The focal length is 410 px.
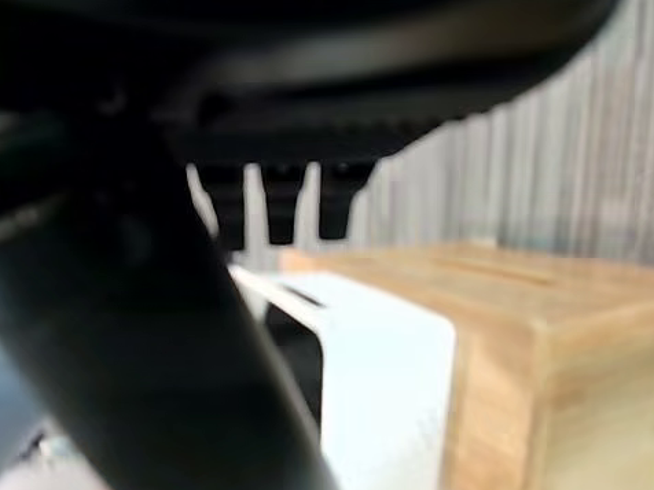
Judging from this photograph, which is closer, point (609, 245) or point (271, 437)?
point (271, 437)

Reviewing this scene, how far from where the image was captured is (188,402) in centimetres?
7.0

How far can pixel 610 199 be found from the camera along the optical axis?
651 millimetres

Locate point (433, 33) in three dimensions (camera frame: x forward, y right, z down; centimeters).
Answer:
(5.1, 1.2, -2.5)

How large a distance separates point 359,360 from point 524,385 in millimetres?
129

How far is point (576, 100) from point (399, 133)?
2.322ft

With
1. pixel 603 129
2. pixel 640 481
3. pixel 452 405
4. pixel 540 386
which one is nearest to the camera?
pixel 540 386

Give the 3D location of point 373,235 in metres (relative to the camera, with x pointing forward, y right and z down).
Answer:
(1.184, 0.126, -0.027)

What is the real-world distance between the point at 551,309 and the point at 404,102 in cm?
37.4

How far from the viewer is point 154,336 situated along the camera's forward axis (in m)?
0.065

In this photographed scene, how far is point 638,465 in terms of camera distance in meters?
0.434

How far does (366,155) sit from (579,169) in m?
0.685

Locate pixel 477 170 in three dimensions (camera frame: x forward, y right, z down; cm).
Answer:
(85.0, 29.0, -14.5)

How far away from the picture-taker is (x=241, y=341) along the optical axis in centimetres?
7.4

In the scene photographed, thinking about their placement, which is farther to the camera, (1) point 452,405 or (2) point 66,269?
(1) point 452,405

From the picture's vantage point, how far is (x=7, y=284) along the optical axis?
0.184ft

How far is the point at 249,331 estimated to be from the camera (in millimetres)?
76

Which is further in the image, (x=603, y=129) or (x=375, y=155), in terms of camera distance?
(x=603, y=129)

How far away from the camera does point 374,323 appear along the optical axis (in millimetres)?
367

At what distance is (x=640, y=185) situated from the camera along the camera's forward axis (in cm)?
61.4

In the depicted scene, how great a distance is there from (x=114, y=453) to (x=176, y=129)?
0.057 meters

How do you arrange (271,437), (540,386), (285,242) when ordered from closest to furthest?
(271,437)
(285,242)
(540,386)

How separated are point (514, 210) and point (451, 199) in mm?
152
